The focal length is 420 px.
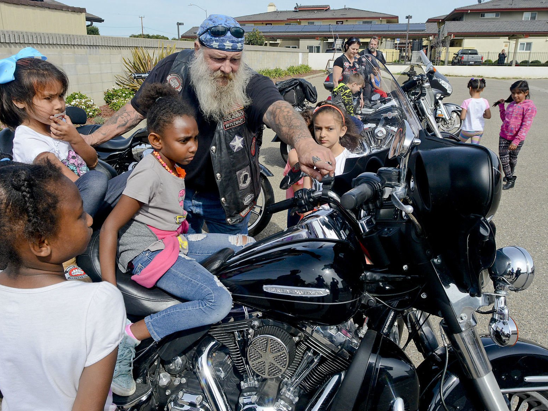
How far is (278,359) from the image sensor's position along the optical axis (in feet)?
5.60

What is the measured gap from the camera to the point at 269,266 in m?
1.67

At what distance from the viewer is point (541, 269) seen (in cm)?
387

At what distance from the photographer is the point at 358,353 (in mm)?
1652

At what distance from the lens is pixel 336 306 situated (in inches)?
62.3

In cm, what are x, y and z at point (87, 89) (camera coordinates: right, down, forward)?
(-477, -296, 1072)

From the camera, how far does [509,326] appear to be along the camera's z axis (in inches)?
58.2

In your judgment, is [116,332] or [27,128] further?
[27,128]

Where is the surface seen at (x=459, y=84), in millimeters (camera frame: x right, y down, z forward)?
(9922, -6507, 22972)

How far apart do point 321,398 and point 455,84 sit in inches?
965

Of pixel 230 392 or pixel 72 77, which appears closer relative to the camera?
pixel 230 392

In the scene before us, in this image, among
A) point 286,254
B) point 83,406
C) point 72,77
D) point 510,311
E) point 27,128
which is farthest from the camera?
point 72,77

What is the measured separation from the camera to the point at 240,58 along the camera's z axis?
2585 millimetres

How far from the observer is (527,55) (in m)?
39.8

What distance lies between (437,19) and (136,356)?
67.7m

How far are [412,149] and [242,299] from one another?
2.90 feet

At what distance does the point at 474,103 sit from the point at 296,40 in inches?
1902

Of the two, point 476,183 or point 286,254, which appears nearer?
point 476,183

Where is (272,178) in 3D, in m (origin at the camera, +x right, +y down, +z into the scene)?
(-0.02, -0.42, 6.64)

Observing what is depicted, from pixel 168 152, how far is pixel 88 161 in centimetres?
75

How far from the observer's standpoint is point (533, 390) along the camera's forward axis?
1.70 metres

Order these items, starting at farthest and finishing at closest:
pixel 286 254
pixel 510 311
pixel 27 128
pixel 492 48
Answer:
pixel 492 48, pixel 510 311, pixel 27 128, pixel 286 254

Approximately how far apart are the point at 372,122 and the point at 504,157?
3.09 metres
